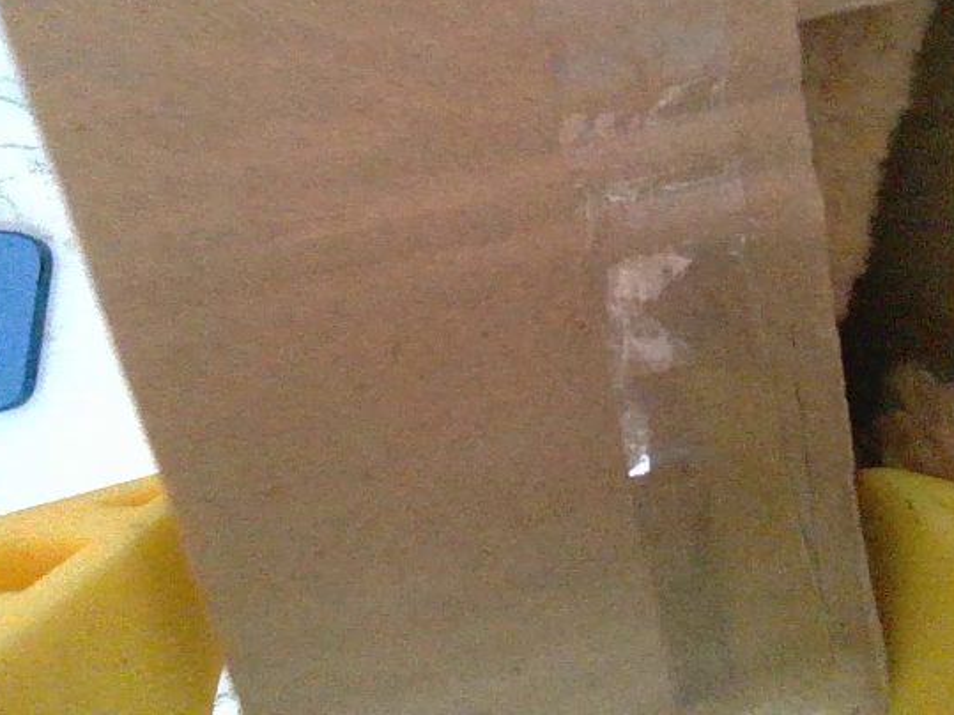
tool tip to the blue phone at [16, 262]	277 millimetres
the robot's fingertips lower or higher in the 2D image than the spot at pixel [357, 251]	lower
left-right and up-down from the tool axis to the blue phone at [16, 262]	left: 212 millimetres, down: 53 millimetres
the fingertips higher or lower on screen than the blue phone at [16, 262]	lower
